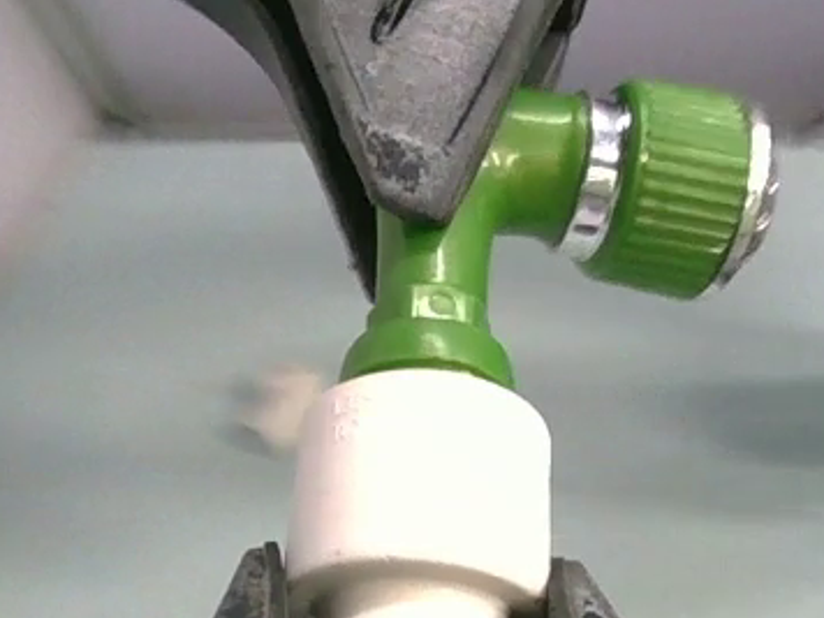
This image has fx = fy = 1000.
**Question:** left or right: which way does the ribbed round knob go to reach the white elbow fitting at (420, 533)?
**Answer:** Left

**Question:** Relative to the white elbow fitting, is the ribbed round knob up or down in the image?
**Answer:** Up

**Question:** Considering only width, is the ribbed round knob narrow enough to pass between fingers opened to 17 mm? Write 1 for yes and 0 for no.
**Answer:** 0

